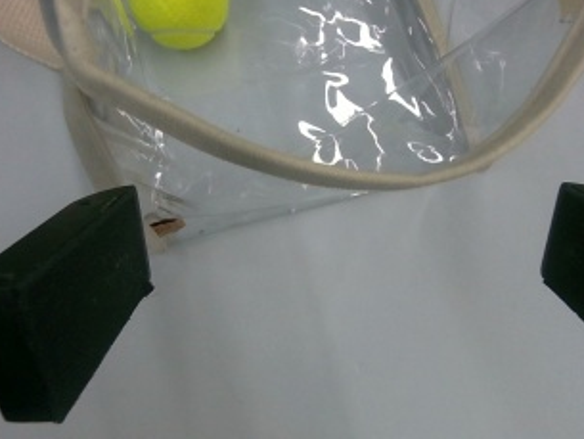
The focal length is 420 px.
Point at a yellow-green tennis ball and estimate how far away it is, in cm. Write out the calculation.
Pixel: (179, 6)
Edge pixels: (133, 14), (226, 14)
Size in the image = 226 - 133 = 93 px
True size ≈ 6.1 cm
Distance from the camera = focal length × true size / size in the image = 420 × 6.1 / 93 = 27.5 cm
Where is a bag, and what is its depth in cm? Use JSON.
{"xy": [368, 85], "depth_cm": 31.8}
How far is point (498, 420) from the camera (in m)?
0.288
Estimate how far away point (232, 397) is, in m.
0.281
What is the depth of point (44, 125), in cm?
30.3
